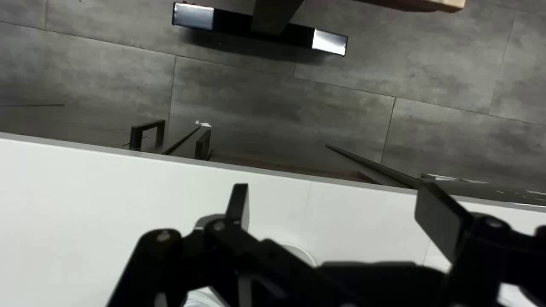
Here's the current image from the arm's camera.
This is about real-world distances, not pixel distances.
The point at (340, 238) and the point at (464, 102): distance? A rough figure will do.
4 feet.
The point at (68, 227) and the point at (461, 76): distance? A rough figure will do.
5 feet.
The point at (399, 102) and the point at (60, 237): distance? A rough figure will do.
4 feet.
